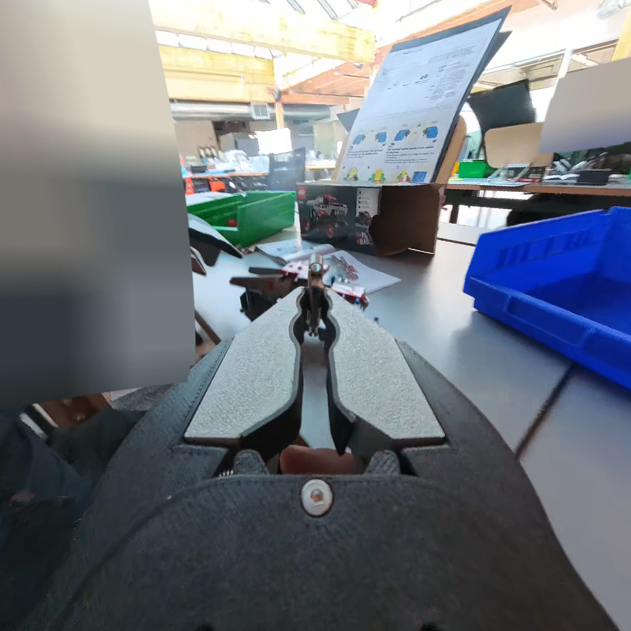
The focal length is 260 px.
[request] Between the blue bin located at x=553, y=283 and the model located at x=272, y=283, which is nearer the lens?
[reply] model
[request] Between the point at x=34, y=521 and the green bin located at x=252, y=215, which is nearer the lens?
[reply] point at x=34, y=521
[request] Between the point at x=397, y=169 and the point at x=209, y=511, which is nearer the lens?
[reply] point at x=209, y=511
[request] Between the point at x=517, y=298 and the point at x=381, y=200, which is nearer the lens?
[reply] point at x=517, y=298
